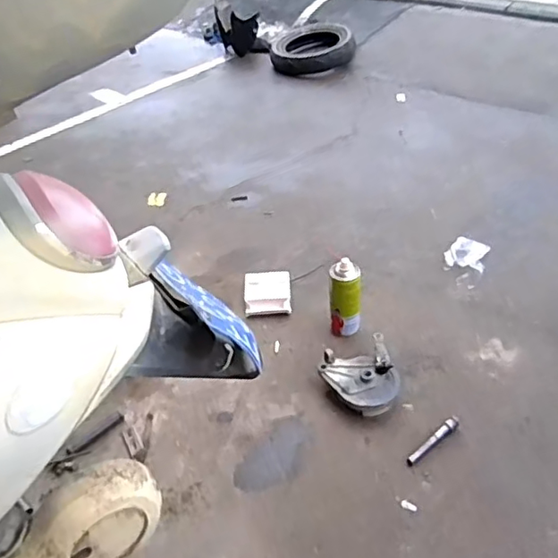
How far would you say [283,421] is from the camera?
1.094m

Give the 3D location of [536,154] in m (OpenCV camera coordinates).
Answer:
(0.769, -0.373, 1.745)

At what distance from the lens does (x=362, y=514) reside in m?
0.935

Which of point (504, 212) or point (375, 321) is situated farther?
point (504, 212)

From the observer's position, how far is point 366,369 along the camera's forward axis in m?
1.116

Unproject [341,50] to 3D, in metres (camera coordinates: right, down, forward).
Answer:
(0.255, -0.938, 2.394)

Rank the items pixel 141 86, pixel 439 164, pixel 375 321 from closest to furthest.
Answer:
pixel 375 321, pixel 439 164, pixel 141 86

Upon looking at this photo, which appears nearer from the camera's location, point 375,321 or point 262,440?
point 262,440

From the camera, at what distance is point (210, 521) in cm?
95.7

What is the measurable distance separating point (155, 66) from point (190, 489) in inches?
74.88

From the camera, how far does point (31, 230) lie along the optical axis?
19.29 inches

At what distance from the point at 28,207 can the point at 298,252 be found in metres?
1.053

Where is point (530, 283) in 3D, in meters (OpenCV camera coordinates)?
(0.579, 0.009, 1.341)

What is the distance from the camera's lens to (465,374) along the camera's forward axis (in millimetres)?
1151

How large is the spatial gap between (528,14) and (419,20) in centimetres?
41.7

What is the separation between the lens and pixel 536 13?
2.288 m

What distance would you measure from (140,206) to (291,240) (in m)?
0.472

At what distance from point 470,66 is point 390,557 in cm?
202.1

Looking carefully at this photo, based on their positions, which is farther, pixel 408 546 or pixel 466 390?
pixel 466 390

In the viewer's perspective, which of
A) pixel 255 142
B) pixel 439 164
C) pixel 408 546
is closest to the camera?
pixel 408 546

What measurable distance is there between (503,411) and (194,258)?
83.1 centimetres

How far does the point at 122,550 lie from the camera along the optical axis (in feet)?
2.038

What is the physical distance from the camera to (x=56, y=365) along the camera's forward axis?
0.493 metres
